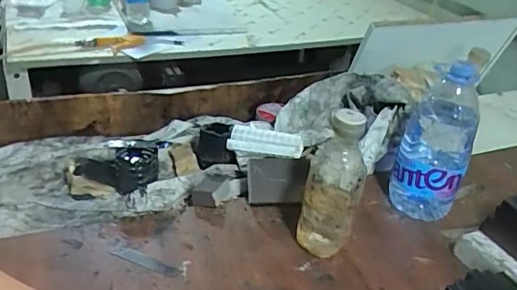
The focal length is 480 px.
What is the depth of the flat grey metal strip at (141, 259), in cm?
63.8
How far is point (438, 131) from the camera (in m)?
0.68
